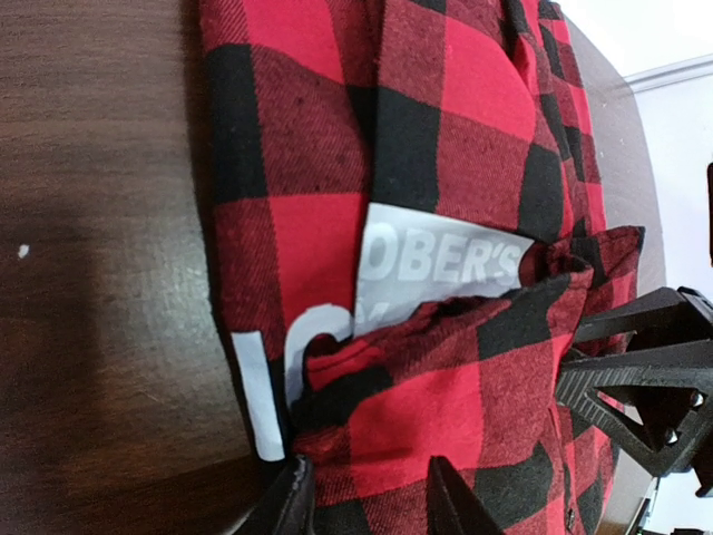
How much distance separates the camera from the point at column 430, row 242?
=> The range from the camera to the point at column 430, row 242 is 10.8 cm.
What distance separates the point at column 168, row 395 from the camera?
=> The distance between the lens and the point at column 168, row 395 is 7.8 cm.
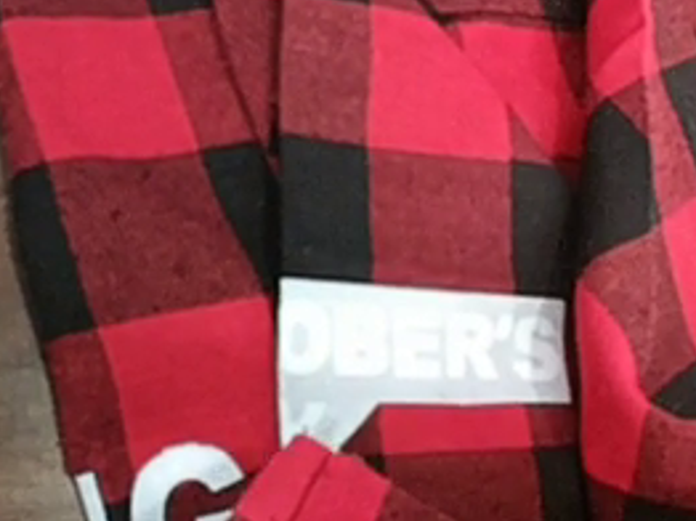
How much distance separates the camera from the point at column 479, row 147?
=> The range from the camera to the point at column 479, row 147 is 22.2 cm.
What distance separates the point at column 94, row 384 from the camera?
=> The distance between the lens and the point at column 94, row 384 is 18.1 cm.
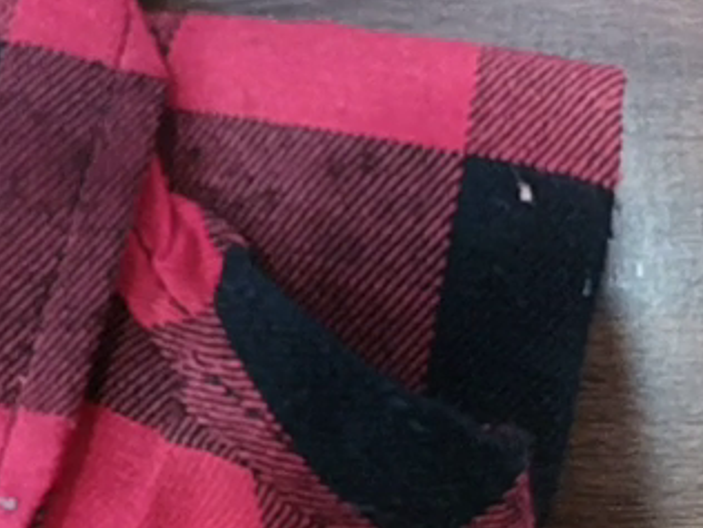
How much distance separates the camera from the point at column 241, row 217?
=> The range from the camera to the point at column 241, row 217 is 8.6 cm.
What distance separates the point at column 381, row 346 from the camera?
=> The distance between the lens and the point at column 381, row 346 is 8.2 cm.
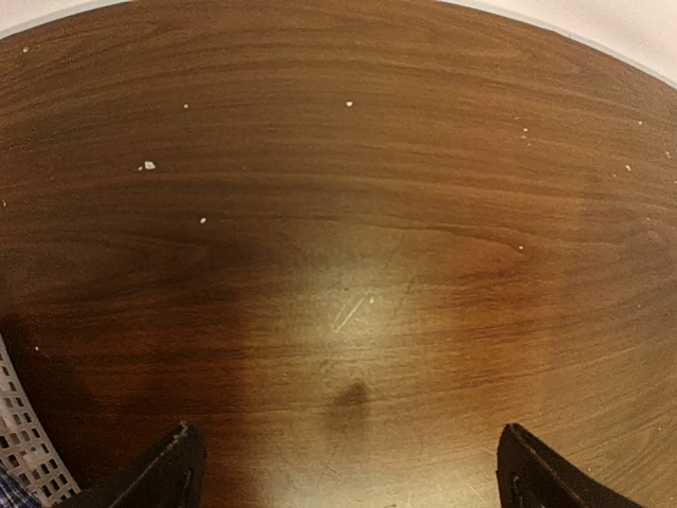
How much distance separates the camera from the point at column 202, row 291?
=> The range from the camera to the point at column 202, row 291 is 19.1 cm.
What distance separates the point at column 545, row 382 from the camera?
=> The distance between the lens and the point at column 545, row 382 is 21.7 cm.
